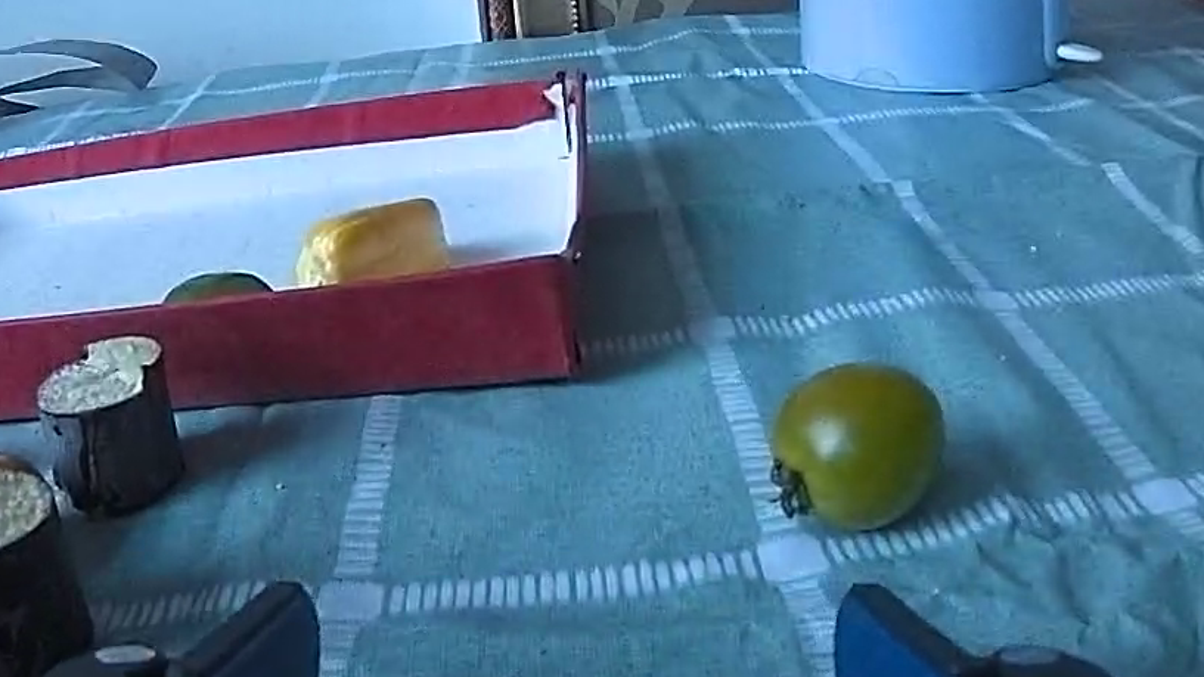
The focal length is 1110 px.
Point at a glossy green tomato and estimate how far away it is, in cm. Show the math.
Location: (857, 437)
Edges: (770, 446), (942, 446)
Apparent size = 942 - 770 = 172 px
Physical size ≈ 3.5 cm
Distance = focal length · physical size / apparent size = 1110 · 3.5 / 172 = 22.6 cm
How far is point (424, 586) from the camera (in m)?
0.22
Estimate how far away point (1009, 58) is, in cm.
53.2
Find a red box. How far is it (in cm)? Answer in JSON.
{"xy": [46, 251], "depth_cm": 41.7}
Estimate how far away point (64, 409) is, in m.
0.24
